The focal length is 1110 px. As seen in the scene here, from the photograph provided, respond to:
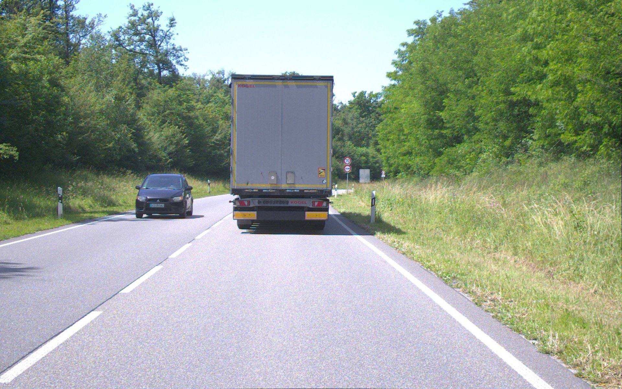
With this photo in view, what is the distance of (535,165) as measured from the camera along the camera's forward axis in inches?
1670

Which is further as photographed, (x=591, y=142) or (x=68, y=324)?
(x=591, y=142)

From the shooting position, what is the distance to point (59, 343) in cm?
981

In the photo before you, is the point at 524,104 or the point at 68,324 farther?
the point at 524,104

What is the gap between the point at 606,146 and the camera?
32426mm

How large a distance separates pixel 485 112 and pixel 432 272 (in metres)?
35.9

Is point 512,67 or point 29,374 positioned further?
point 512,67

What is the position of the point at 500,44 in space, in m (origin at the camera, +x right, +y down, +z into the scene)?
(8.39, -6.35, 48.55)

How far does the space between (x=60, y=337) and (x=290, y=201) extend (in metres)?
17.3

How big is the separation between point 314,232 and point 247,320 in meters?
17.2

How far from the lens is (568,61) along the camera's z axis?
107 ft

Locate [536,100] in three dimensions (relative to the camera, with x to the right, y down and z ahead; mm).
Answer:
(9285, -3627, 45227)

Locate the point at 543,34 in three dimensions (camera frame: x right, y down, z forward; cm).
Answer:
(819, -543, 3883)

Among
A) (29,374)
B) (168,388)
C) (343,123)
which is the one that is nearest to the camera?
(168,388)

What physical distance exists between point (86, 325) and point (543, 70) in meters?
32.4

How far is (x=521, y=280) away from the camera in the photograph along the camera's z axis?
51.3 feet

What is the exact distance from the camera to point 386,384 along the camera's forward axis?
8.01 m

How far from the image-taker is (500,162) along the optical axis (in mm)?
47563

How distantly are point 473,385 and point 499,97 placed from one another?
38.6m

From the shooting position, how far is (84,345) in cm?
967

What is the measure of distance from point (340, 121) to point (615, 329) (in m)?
16.4

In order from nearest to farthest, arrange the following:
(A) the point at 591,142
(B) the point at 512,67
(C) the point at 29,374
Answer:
1. (C) the point at 29,374
2. (A) the point at 591,142
3. (B) the point at 512,67

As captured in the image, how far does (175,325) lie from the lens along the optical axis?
11073 mm
